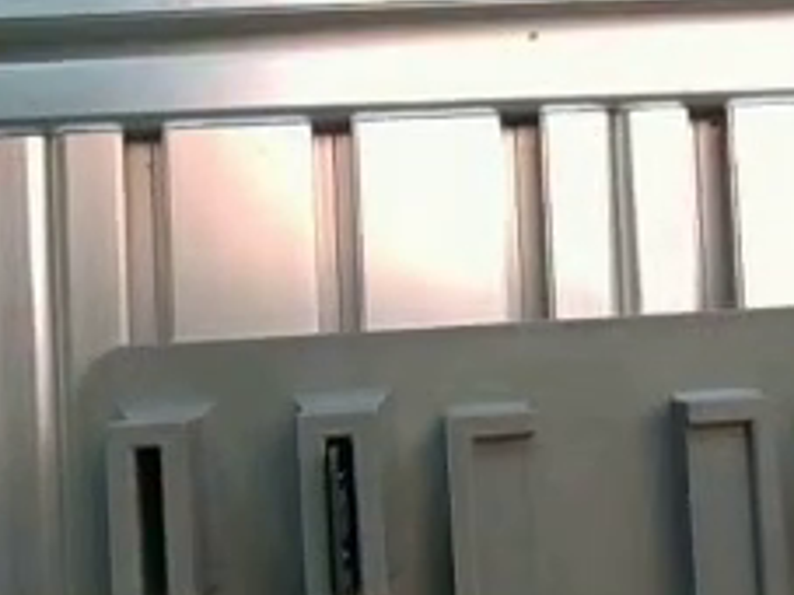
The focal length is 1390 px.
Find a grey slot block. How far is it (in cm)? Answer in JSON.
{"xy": [736, 530], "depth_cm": 27.4}
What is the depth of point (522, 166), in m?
0.295
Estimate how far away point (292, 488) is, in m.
0.282
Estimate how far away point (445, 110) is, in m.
0.293
